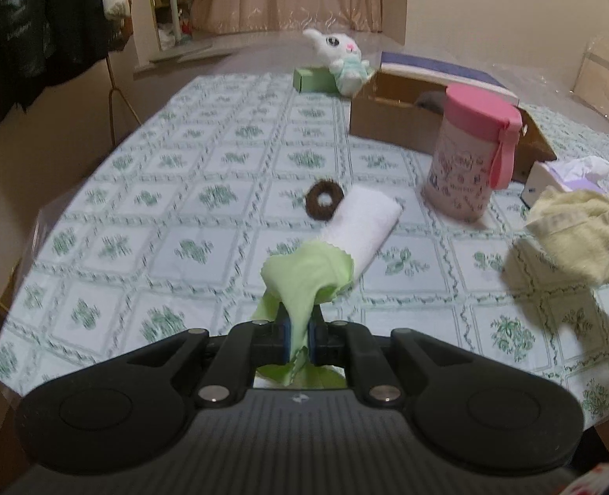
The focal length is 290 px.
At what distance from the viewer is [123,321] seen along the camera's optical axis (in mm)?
223

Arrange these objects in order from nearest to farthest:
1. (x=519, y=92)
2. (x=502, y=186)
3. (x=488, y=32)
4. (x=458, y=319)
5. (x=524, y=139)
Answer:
(x=458, y=319) → (x=502, y=186) → (x=524, y=139) → (x=519, y=92) → (x=488, y=32)

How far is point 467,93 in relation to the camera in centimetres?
24.9

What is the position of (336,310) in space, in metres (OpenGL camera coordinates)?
(0.026, -0.052, -0.235)

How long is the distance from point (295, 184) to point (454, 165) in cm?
18.8

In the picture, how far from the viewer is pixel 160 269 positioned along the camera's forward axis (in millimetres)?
262

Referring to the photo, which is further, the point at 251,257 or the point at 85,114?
the point at 85,114

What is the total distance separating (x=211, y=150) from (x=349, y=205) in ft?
0.808

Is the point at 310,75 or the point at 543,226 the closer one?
the point at 543,226

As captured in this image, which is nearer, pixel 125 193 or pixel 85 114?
pixel 125 193

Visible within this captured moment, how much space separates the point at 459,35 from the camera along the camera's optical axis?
102.9 centimetres

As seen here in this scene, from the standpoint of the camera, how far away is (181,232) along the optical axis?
29.4 centimetres

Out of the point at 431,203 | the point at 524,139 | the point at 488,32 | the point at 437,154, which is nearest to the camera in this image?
the point at 437,154

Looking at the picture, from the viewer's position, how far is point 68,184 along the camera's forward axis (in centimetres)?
109.0

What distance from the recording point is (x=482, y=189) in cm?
27.9

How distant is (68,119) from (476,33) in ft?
6.695

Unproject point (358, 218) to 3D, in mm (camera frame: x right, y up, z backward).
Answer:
(51, 28, -272)

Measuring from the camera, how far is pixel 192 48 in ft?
4.151

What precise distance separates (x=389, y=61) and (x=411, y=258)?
60.7 cm

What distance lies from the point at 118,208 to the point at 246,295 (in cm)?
22.9

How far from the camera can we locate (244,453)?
0.043 metres

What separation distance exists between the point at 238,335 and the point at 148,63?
5.905 feet

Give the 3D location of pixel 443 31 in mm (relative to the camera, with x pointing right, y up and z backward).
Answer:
(700, 1069, -1037)
